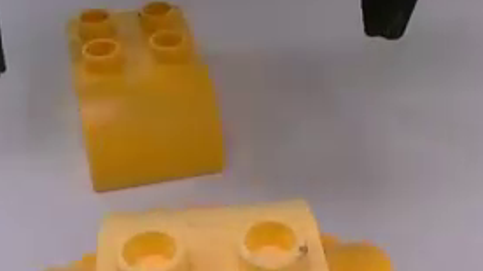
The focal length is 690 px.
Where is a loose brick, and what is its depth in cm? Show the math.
Pixel: (149, 128)
Endpoints: (78, 104), (210, 82)
Size in pixels = √((210 − 78)² + (104 − 82)²) = 134 px
Physical size ≈ 3.1 cm
Depth = focal length × physical size / size in pixels = 690 × 3.1 / 134 = 16.0 cm
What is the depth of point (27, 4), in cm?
22.5
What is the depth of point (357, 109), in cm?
18.3
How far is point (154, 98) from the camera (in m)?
0.158
